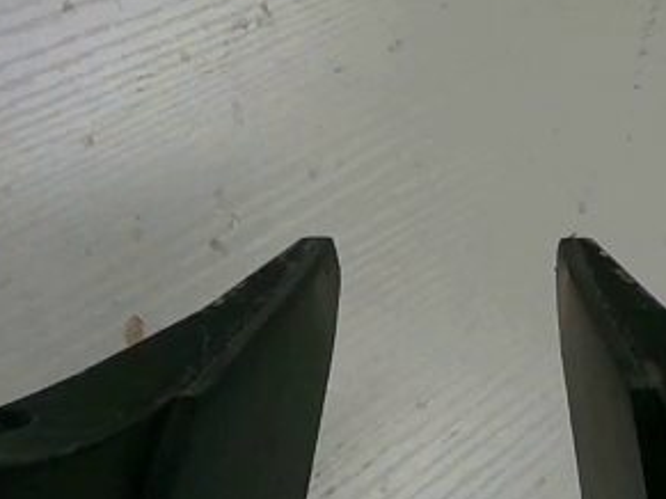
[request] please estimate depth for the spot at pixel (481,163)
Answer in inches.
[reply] The spot at pixel (481,163) sits about 9.2 inches away.
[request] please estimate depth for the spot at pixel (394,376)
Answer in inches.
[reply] The spot at pixel (394,376) sits about 8.6 inches away.
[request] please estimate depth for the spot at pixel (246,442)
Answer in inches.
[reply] The spot at pixel (246,442) sits about 4.1 inches away.
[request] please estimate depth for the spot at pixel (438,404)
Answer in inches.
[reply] The spot at pixel (438,404) sits about 8.7 inches away.
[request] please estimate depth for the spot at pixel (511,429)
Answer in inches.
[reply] The spot at pixel (511,429) sits about 9.0 inches away.
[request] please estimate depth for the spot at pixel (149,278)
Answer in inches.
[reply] The spot at pixel (149,278) sits about 7.7 inches away.
